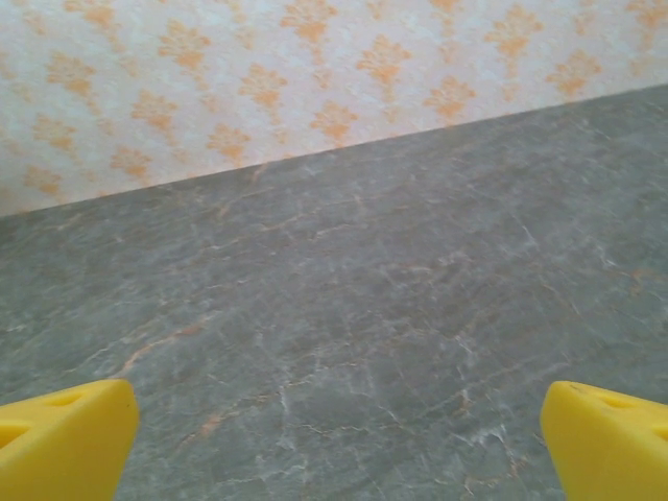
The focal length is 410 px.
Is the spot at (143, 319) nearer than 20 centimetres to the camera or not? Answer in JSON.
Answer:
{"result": false}
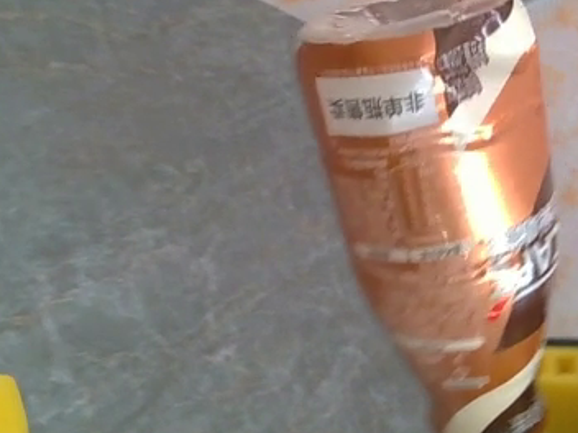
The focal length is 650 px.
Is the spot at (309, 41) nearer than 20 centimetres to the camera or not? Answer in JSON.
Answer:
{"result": true}
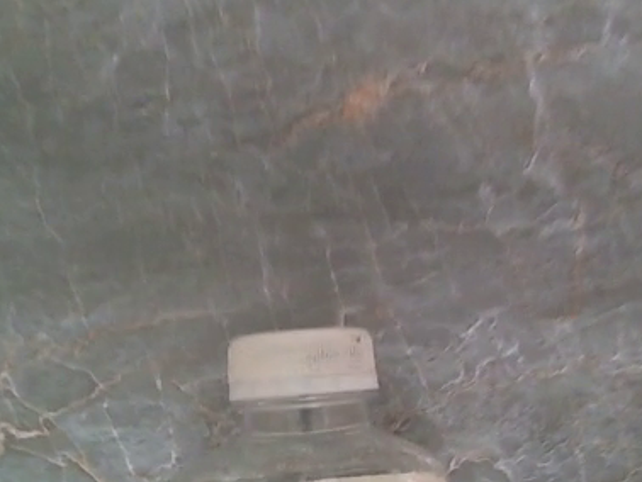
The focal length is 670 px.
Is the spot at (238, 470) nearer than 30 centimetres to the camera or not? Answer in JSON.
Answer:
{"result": true}
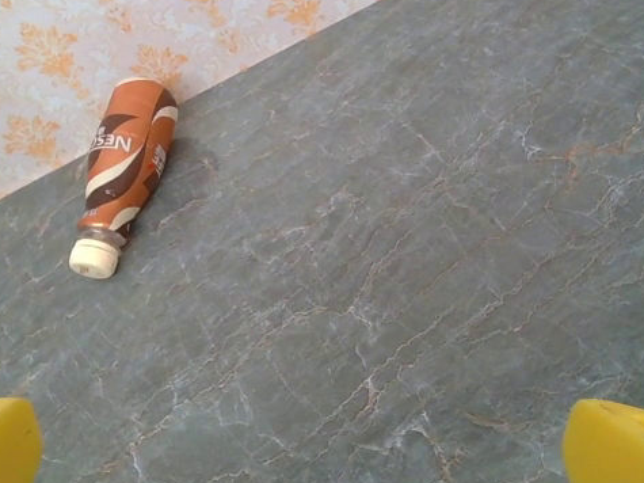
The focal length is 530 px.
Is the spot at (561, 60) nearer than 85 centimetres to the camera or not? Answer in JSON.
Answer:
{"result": true}
